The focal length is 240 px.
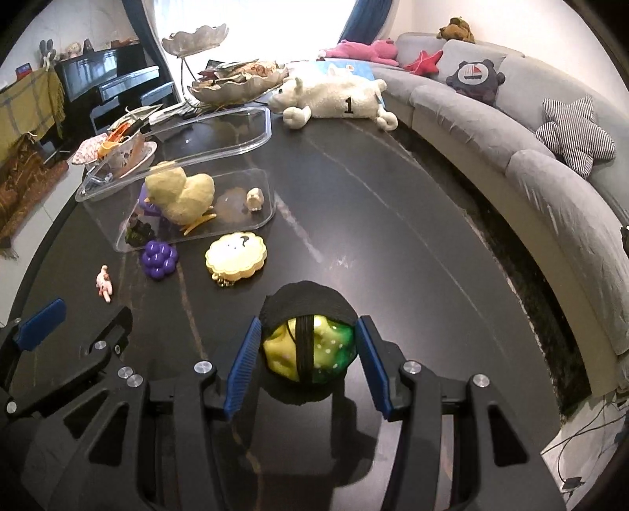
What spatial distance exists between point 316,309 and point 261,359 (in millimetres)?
72

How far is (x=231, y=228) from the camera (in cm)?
24.6

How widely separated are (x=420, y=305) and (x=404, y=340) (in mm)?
36

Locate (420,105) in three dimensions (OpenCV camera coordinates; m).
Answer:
(0.548, -0.732, 0.914)

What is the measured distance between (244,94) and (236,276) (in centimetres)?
50.7

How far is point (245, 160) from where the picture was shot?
0.627ft

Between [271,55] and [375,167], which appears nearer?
[375,167]

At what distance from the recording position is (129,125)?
1.222 feet

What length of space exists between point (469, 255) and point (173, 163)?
30.1cm

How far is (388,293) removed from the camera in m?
0.195

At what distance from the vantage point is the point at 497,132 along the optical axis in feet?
1.823

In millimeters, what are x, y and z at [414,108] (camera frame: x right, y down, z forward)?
(554, -763, 988)

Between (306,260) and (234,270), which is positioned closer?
(234,270)

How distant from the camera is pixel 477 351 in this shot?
15.2cm

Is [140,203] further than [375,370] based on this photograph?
Yes

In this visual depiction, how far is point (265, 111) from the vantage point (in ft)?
0.830

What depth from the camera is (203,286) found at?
8.12 inches

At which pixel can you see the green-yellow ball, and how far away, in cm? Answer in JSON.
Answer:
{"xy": [310, 352], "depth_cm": 11.4}
